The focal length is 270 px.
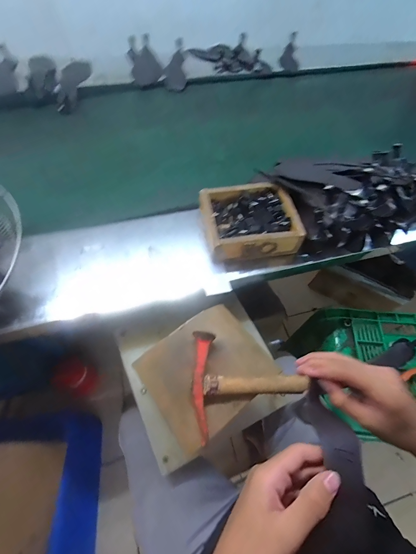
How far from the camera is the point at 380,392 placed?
27.4cm

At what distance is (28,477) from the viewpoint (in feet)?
1.977

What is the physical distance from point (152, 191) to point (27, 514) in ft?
2.731

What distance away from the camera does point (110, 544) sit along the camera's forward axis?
1.206 meters

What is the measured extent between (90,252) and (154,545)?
1.728 ft

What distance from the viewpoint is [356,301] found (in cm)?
131.0

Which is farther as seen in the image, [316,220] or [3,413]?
[3,413]

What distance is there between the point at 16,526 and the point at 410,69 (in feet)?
5.679

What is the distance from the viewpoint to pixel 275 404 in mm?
523

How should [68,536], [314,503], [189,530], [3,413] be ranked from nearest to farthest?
[314,503], [189,530], [68,536], [3,413]

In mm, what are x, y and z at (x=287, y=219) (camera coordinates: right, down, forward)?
(159, -117, 540)

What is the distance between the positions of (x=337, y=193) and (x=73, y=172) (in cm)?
65.5

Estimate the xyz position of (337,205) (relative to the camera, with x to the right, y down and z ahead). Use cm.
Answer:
(22.5, -12.4, 46.6)

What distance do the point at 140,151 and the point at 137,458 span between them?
0.752m

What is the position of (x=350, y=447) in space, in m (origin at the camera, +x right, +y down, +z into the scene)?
(0.139, 0.166, 0.261)

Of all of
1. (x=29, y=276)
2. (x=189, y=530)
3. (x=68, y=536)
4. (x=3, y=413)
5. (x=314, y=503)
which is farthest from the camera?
(x=3, y=413)

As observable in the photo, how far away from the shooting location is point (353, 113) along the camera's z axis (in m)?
1.094

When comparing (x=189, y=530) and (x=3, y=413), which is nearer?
(x=189, y=530)

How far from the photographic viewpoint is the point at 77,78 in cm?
82.8

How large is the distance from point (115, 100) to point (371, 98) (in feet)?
3.080

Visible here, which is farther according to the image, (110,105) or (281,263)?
(110,105)

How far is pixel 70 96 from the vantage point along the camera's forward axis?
818mm

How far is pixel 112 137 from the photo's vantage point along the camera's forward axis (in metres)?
0.749
